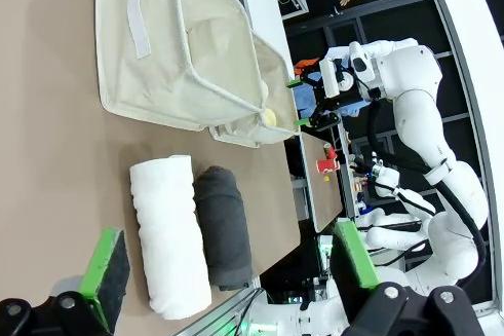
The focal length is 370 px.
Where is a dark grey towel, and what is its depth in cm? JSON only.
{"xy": [226, 227], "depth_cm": 59.0}
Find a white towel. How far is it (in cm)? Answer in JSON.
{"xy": [168, 233], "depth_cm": 44.3}
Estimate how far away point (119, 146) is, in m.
0.485
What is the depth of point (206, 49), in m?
0.722
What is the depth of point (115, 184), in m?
0.458
